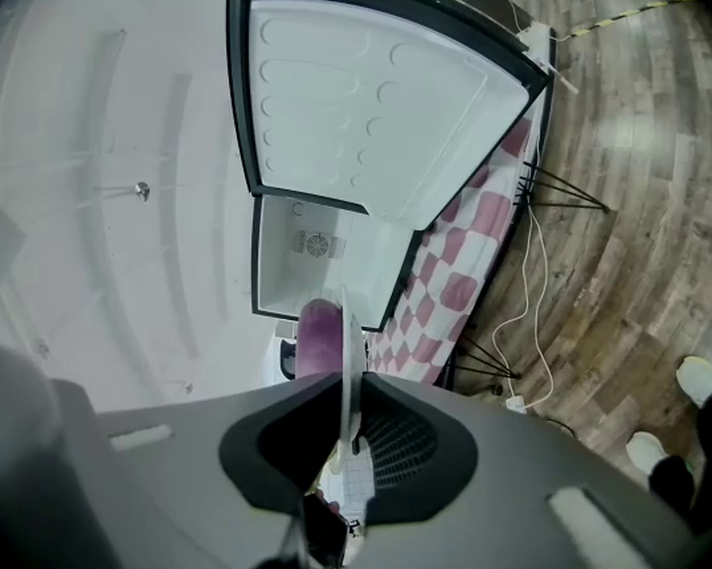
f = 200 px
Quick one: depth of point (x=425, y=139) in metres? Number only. 0.292
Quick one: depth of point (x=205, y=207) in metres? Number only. 3.076
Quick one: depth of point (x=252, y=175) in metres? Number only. 0.373
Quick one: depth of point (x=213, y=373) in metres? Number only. 3.431
